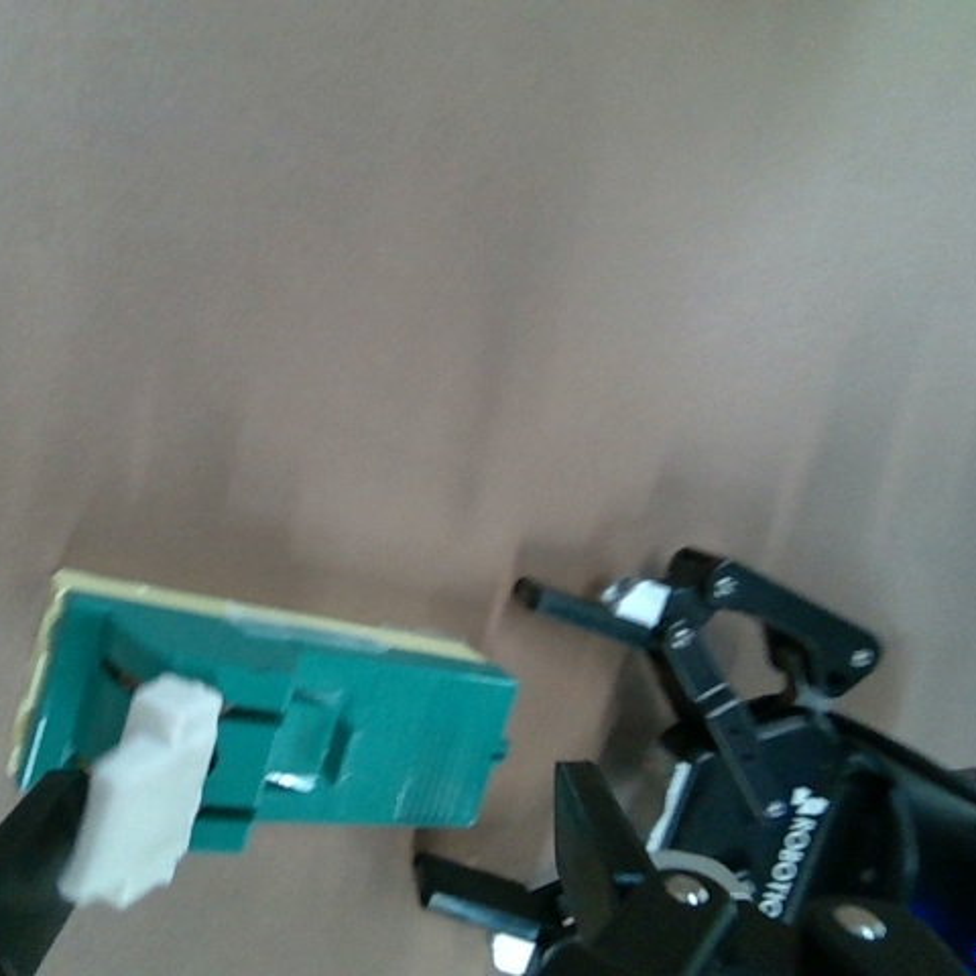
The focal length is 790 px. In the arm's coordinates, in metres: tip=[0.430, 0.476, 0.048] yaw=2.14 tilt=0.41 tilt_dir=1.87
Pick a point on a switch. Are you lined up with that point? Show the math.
Switch: at (283, 735)
Where the gripper would land: (292, 727)
Offset right in the image ≈ -0.002 m
Offset up in the image ≈ -0.001 m
Image right, in the arm's axes = (cos(yaw), sin(yaw)) = (cos(2.14), sin(2.14)) = (-0.539, 0.842)
Image up, in the arm's axes = (-sin(yaw), cos(yaw)) = (-0.842, -0.539)
Move = offset right · image right + offset up · image up = -0.002 · (-0.539, 0.842) + (-0.001) · (-0.842, -0.539) = (0.002, -0.001) m
Target = tip + move = (0.430, 0.476) + (0.002, -0.001) = (0.432, 0.475) m
Distance to move = √(0.002² + (-0.001)²) = 0.002 m
Lined up (within 0.02 m)? 0.002 < 0.02, so yes
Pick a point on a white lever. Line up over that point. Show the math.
White lever: at (137, 794)
Where the gripper would land: (292, 727)
Offset right in the image ≈ -0.038 m
Offset up in the image ≈ 0.015 m (measured parallel to the ground, though from here the point appears below the landing spot)
Image right, in the arm's axes = (cos(yaw), sin(yaw)) = (cos(2.14), sin(2.14)) = (-0.539, 0.842)
Image up, in the arm's axes = (-sin(yaw), cos(yaw)) = (-0.842, -0.539)
Move = offset right · image right + offset up · image up = -0.038 · (-0.539, 0.842) + 0.015 · (-0.842, -0.539) = (0.008, -0.040) m
Target = tip + move = (0.430, 0.476) + (0.008, -0.040) = (0.438, 0.436) m
Distance to move = √(0.008² + (-0.040)²) = 0.041 m
Lined up to begin with (within 0.02 m)? 0.041 ≥ 0.02, so no
